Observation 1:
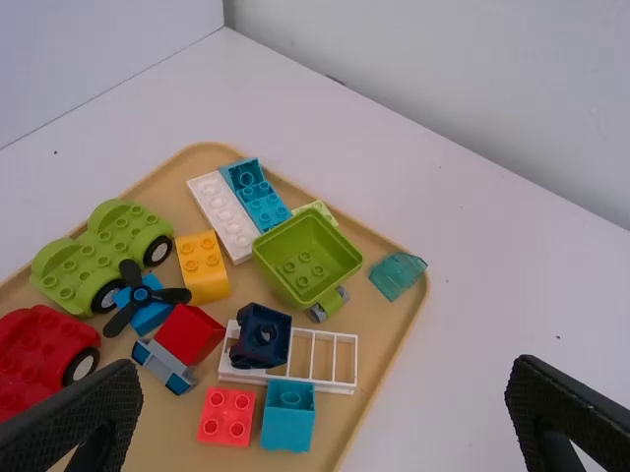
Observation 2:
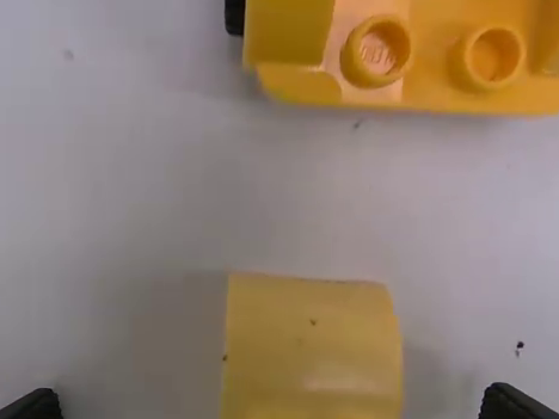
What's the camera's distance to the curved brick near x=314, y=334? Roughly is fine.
8 centimetres
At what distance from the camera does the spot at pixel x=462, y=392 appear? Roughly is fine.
10 centimetres
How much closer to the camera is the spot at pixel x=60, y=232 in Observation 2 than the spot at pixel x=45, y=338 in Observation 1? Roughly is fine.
16 centimetres
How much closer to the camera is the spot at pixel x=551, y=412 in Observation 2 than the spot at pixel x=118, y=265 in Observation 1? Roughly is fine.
20 centimetres
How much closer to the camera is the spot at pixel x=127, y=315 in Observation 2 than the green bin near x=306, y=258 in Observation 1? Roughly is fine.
22 centimetres
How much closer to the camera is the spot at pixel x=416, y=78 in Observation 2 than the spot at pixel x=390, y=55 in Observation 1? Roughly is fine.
40 centimetres
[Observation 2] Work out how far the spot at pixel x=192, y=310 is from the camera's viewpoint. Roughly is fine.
9 centimetres
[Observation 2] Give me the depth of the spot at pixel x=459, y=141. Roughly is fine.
9 centimetres
